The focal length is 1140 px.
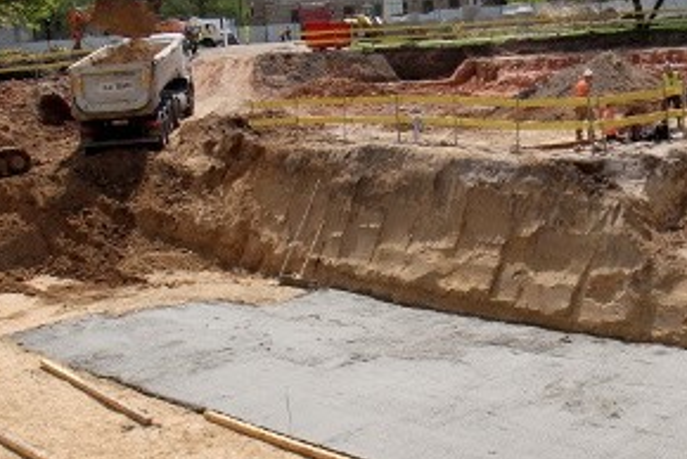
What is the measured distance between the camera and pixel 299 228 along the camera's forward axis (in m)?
20.8

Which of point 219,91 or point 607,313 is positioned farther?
point 219,91

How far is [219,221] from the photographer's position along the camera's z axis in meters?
22.2

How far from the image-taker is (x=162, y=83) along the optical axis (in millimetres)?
24261

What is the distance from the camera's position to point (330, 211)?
67.1ft

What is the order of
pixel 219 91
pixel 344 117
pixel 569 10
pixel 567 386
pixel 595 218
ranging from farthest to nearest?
pixel 569 10 → pixel 219 91 → pixel 344 117 → pixel 595 218 → pixel 567 386

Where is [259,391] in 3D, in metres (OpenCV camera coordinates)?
(-1.01, 1.99, 14.25)

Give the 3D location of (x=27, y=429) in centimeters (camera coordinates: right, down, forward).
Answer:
(-355, 228, 1358)

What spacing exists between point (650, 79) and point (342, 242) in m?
9.67

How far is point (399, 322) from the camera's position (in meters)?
17.3

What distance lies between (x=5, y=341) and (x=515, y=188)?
7928 mm

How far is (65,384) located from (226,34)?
4513 centimetres

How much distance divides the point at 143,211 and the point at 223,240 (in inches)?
80.2

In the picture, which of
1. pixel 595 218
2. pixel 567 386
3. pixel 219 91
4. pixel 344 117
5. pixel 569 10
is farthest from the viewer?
pixel 569 10

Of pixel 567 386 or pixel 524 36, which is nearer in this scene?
pixel 567 386

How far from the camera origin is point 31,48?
5503 centimetres

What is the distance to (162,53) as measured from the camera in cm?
2434

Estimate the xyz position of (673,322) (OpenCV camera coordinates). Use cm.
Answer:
(439, 125, 1480)

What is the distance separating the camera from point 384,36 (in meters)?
38.1

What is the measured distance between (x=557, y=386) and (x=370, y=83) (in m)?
21.2

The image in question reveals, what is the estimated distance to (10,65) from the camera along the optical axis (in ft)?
111

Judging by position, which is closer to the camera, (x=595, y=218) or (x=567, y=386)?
(x=567, y=386)

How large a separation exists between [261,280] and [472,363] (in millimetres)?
6877
